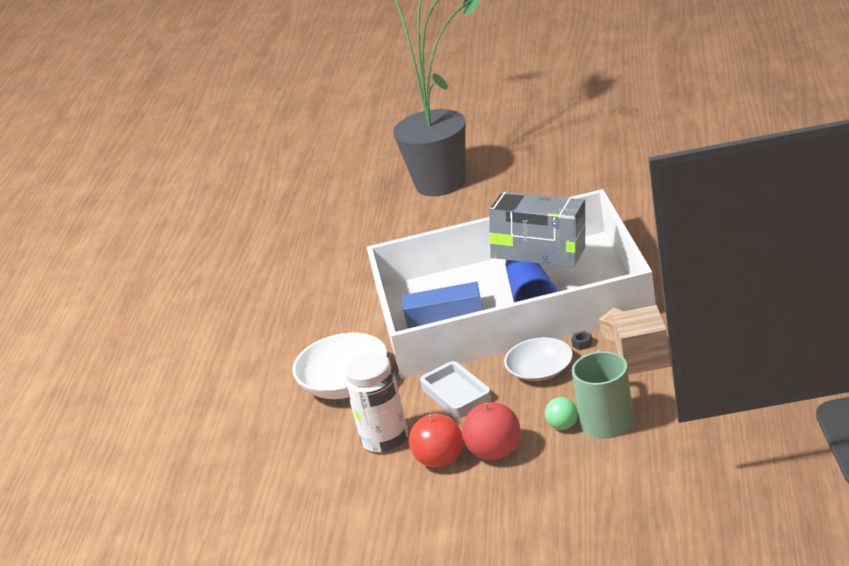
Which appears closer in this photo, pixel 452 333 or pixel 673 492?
pixel 673 492

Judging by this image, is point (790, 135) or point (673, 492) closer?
point (790, 135)

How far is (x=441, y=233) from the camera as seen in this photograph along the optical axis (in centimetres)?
227.6

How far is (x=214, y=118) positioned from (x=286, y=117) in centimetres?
16.2

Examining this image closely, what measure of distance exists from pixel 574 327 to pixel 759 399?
0.40 m

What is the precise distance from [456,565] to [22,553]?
1.934 ft

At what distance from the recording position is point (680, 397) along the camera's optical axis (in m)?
1.74

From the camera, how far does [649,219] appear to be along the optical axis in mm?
2334

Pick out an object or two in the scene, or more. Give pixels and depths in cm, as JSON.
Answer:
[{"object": "bowl", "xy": [538, 358], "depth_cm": 206.6}, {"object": "nut", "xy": [582, 340], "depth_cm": 206.6}]

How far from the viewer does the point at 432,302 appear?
7.131 ft

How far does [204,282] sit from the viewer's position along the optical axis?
2423mm

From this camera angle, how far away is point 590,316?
2.09 metres

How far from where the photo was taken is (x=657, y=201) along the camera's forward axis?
159.8cm

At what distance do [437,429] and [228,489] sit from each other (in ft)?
0.99

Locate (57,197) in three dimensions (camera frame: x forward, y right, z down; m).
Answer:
(2.794, -0.701, -0.163)

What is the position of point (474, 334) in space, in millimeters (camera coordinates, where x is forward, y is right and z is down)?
(2075, 71, 73)

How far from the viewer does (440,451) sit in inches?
73.73
